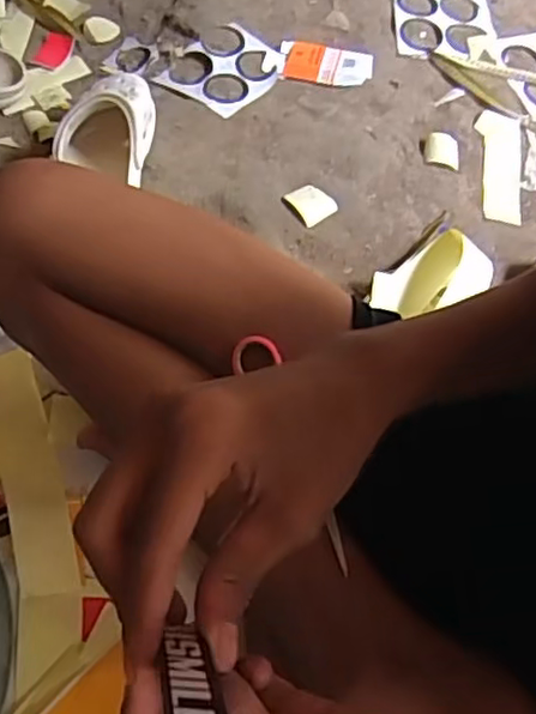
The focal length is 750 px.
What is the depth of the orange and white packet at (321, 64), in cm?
96.1
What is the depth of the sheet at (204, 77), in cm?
98.2
